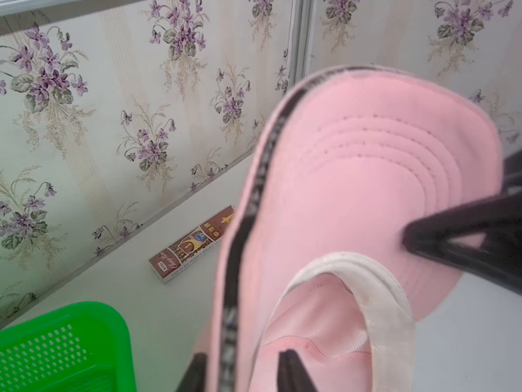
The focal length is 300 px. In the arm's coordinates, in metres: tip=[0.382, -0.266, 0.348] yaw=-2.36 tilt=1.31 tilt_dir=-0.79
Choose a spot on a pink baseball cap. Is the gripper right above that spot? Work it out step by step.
Pink baseball cap: pixel (377, 150)
Where the gripper would land: (247, 364)
Gap right in the image ≈ 0.051 m
Gap up in the image ≈ 0.060 m
Image right, in the arm's axes = (cos(yaw), sin(yaw)) = (cos(-2.36), sin(-2.36)) = (-0.710, -0.704)
Image up, in the arm's axes = (-sin(yaw), cos(yaw)) = (0.704, -0.710)
Move = gap right × image right + gap up × image up = 0.051 × (-0.710, -0.704) + 0.060 × (0.704, -0.710) = (0.006, -0.079) m
Goal = tip + move = (0.382, -0.266) + (0.006, -0.079) = (0.388, -0.345) m
Length of the move = √(0.006² + (-0.079)²) = 0.079 m
Lined up (within 0.02 m)? 0.079 ≥ 0.02, so no
